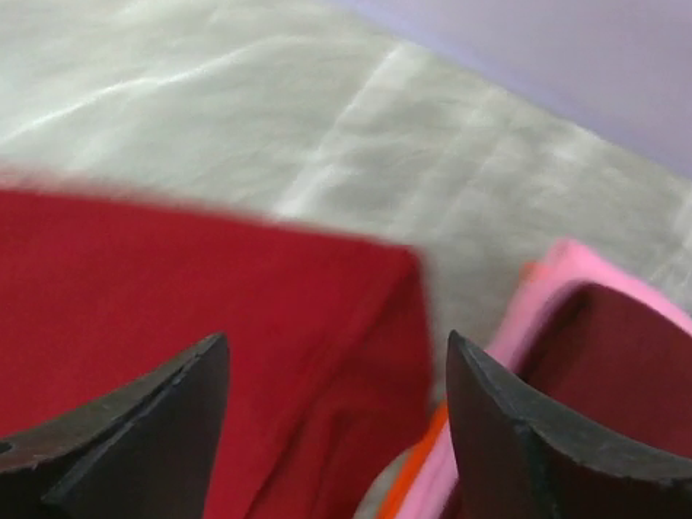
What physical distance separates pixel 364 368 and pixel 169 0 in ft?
0.539

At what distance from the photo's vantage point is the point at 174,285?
22.0 centimetres

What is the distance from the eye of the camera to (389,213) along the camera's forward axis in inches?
9.64

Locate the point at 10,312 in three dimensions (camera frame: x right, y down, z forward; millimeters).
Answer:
(-123, 20, 210)

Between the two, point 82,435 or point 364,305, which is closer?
point 82,435

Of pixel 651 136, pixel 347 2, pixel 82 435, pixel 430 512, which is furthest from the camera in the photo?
pixel 651 136

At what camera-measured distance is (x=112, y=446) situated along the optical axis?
0.262 feet

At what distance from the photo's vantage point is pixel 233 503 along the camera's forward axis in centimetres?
22.2

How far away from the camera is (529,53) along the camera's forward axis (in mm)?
246

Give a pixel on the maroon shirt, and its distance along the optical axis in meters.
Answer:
(665, 384), 0.202 meters

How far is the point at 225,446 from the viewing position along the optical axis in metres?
0.220

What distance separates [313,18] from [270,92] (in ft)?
0.118

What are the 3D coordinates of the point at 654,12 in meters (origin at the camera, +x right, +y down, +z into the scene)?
(0.139, -0.111, 0.257)

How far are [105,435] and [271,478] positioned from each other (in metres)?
0.155

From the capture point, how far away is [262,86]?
0.233 meters

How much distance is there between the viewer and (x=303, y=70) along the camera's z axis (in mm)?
236

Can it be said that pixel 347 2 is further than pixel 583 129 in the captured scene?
No

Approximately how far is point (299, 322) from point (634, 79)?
185mm
